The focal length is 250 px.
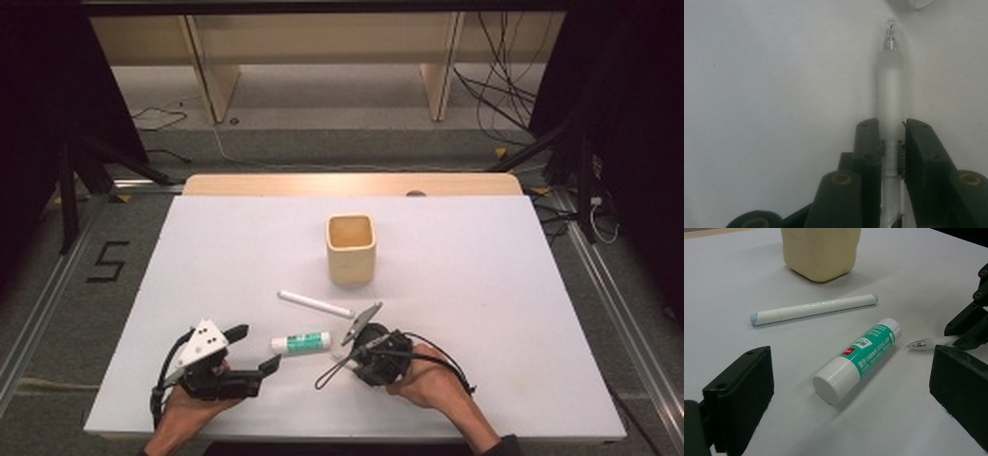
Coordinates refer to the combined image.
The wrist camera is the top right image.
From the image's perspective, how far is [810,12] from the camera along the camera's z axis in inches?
4.90

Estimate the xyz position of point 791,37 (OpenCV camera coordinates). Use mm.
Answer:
(-21, -37, 124)

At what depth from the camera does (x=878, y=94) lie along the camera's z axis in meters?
0.102

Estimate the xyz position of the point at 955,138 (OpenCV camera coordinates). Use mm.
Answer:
(54, 11, 107)

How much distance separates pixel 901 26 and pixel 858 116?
0.157 feet

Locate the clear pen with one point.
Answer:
(890, 87)

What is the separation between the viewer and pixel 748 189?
0.117 m

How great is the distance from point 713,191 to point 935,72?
4.54 inches

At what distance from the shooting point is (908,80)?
113mm

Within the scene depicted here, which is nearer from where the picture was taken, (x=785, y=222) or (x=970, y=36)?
(x=785, y=222)

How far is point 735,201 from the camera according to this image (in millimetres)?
117

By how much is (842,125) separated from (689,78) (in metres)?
0.076

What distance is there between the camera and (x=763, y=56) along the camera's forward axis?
124mm

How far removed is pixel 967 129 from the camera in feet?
0.350

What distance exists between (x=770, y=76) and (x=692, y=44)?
0.042 m

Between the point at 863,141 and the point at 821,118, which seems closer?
the point at 863,141

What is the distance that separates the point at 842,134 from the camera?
0.114m
